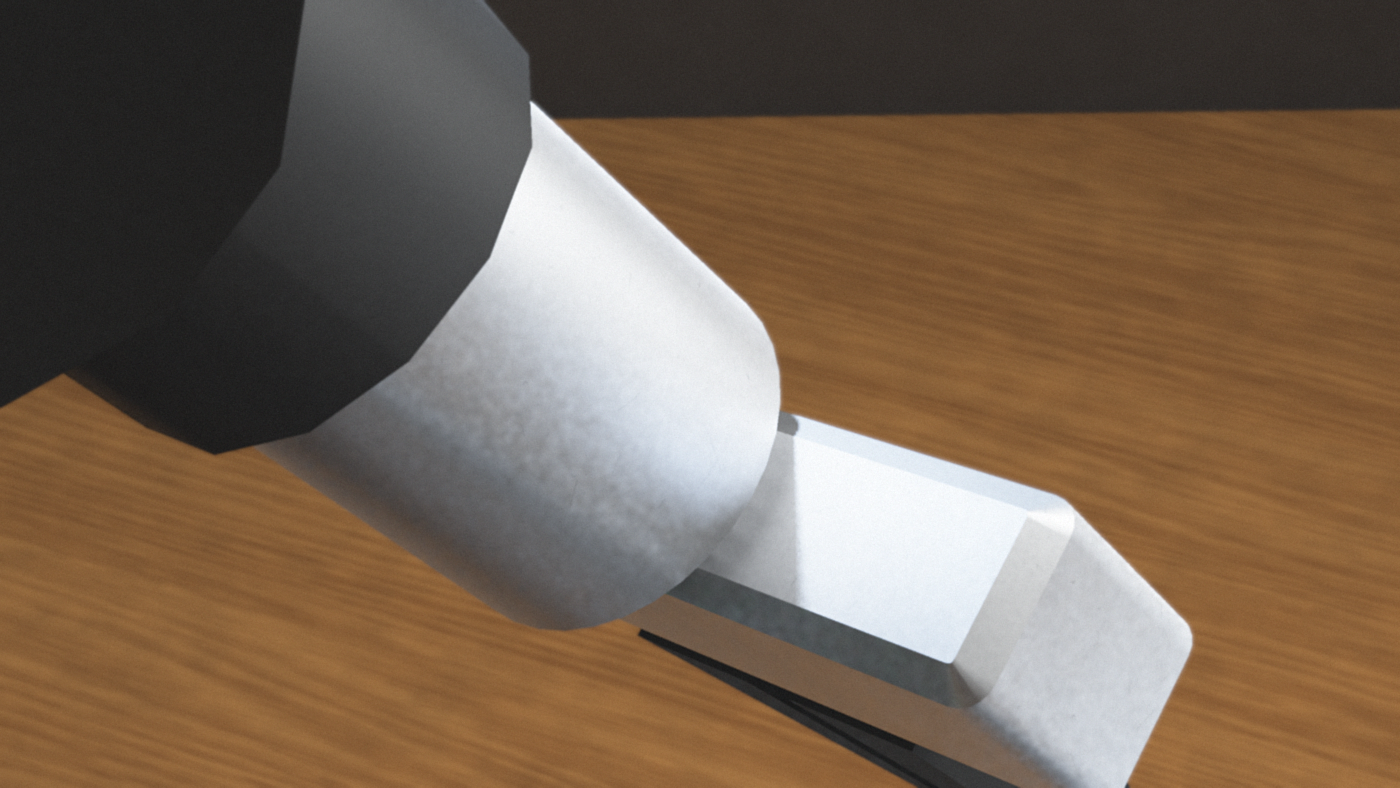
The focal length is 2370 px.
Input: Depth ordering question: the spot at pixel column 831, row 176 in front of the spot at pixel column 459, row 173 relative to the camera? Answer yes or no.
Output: no
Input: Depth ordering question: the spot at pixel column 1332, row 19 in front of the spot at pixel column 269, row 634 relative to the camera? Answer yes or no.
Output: no
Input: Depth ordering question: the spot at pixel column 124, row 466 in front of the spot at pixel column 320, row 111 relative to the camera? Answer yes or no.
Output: no
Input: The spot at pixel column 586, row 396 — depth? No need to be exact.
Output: around 0.3 meters
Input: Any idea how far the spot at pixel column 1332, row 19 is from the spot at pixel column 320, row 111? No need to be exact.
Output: around 2.8 meters
